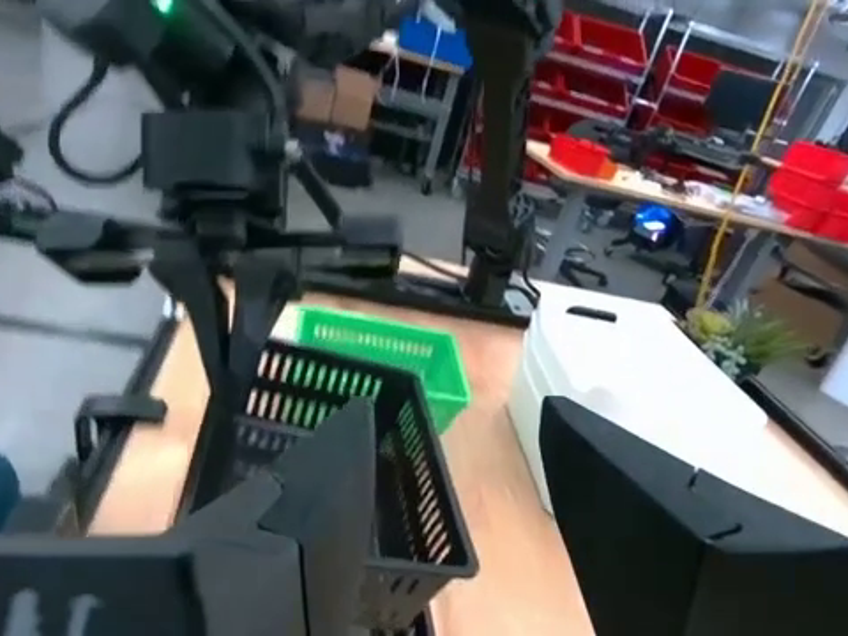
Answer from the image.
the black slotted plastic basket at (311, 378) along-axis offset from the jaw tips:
28.0 cm
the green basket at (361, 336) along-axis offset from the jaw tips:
41.5 cm
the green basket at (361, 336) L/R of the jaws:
left
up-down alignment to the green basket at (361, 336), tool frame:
15.3 cm down
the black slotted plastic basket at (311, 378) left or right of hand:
left
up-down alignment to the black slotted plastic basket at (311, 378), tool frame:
13.1 cm down
